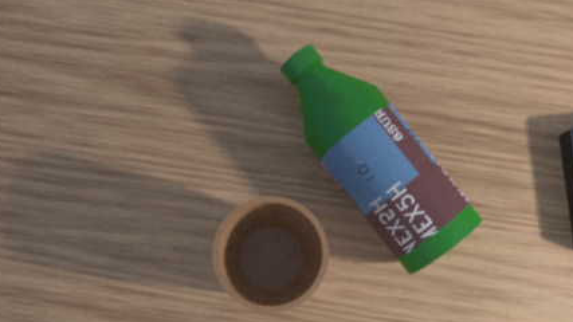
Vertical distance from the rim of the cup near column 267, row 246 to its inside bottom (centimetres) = 7.8
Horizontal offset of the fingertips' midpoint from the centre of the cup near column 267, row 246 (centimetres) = 4.8
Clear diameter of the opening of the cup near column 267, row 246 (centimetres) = 6.7
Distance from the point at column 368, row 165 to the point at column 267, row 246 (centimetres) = 10.5
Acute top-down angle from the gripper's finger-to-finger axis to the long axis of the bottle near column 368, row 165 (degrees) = 51
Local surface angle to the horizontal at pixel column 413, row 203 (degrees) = 11
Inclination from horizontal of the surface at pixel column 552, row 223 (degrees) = 0
